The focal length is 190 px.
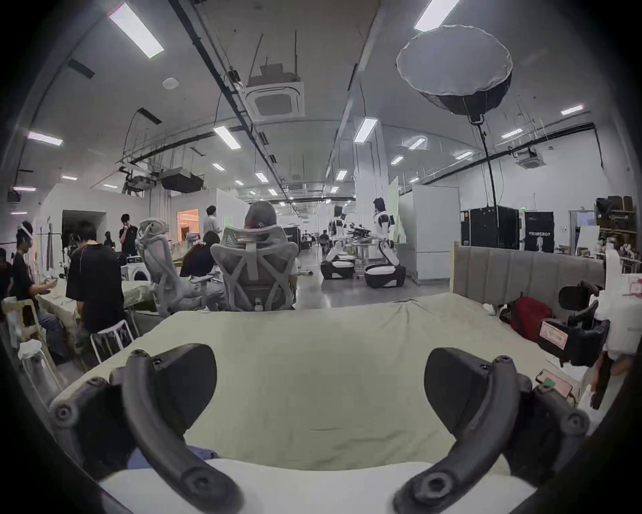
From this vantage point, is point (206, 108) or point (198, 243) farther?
point (206, 108)

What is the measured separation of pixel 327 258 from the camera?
13.008ft

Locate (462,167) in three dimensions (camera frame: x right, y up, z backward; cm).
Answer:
(554.7, 354.1, -561.5)

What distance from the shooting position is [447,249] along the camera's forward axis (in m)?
2.99

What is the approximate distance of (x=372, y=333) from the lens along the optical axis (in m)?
0.79

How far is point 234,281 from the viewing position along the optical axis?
1.12 meters

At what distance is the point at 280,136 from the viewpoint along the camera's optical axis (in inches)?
236.78

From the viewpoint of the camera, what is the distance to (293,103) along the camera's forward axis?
2.51 meters

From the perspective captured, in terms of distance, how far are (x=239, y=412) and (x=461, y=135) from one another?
8.97 m

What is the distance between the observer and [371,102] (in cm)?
431.4

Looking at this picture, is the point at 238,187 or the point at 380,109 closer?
the point at 380,109

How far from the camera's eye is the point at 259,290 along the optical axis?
117.5cm

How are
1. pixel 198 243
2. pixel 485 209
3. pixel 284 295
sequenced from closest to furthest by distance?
1. pixel 284 295
2. pixel 198 243
3. pixel 485 209

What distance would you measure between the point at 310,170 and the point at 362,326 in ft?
26.12

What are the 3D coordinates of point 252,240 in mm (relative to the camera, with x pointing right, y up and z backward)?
(-373, 94, -980)

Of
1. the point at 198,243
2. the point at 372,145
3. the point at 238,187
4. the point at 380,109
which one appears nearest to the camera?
the point at 198,243

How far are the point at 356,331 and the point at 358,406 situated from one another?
44.3 cm

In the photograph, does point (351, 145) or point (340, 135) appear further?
point (351, 145)

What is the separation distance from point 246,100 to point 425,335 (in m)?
3.66

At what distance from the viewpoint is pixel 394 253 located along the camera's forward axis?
3.16m

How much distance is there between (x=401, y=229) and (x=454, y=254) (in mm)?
2661

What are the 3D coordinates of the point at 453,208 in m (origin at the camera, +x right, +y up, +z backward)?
(2.415, 0.896, -2.871)

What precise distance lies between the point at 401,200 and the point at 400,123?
4.09 meters
